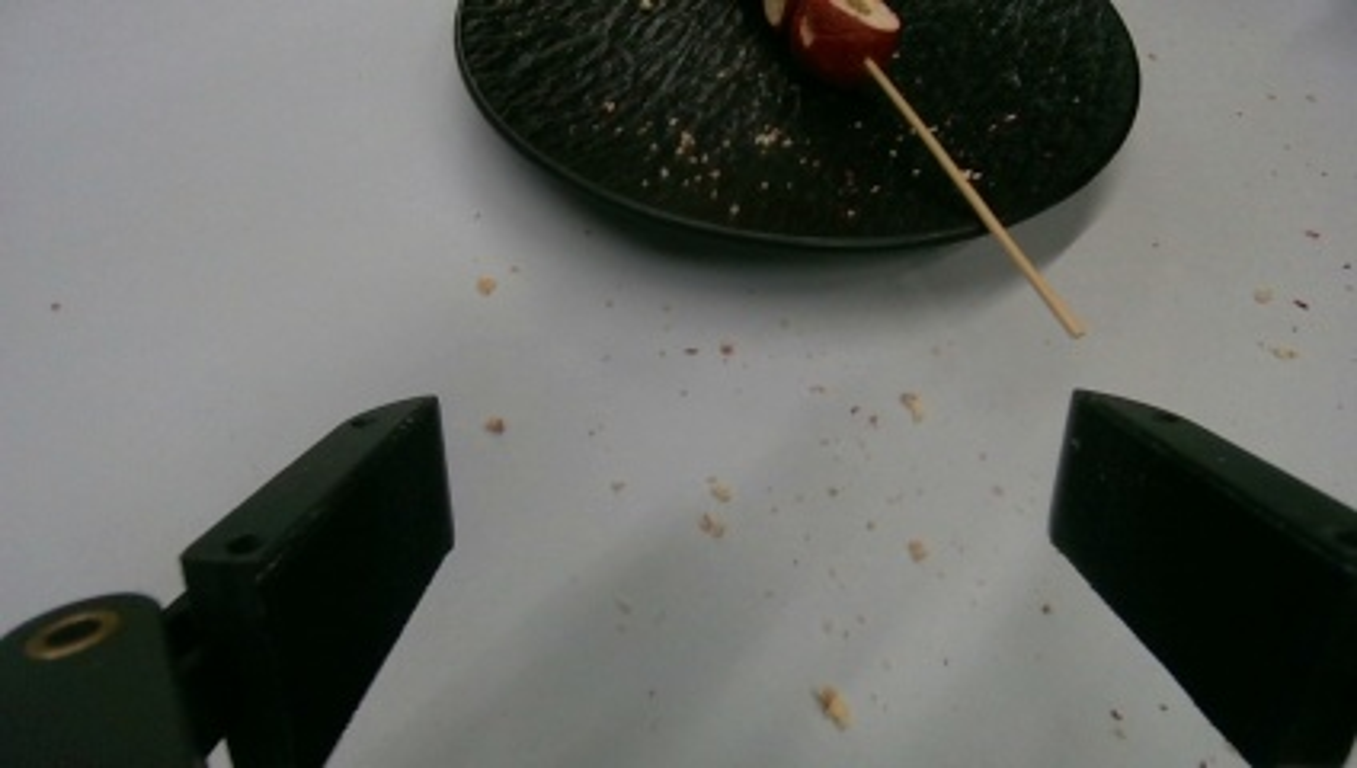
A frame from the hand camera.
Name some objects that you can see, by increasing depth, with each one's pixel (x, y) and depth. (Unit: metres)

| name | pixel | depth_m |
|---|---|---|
| brown crumb | [830, 702] | 0.129 |
| black plate | [692, 113] | 0.204 |

